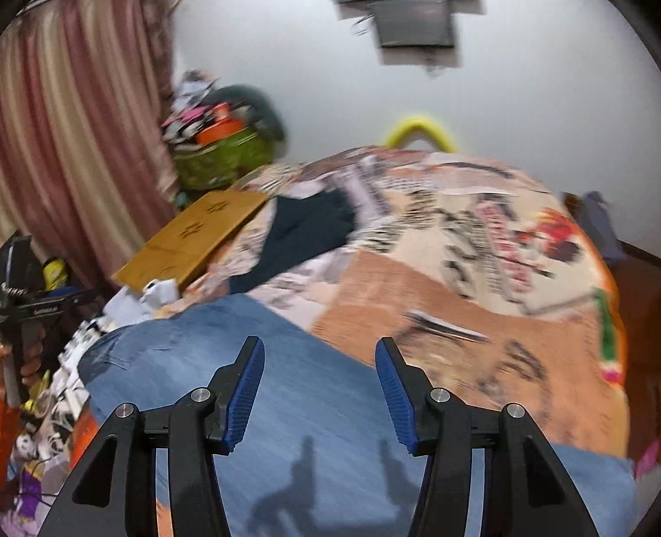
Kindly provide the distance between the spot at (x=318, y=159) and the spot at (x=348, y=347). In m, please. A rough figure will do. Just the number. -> 1.6
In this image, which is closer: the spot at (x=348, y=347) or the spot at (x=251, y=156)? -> spot at (x=348, y=347)
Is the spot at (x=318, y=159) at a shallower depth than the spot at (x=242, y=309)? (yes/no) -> no
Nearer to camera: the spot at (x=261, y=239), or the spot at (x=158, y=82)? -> spot at (x=261, y=239)
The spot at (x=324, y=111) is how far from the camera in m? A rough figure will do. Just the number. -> 1.4
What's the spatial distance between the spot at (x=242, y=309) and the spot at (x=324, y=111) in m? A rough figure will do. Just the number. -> 1.5
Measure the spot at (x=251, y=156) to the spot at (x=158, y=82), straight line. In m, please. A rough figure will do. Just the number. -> 1.0
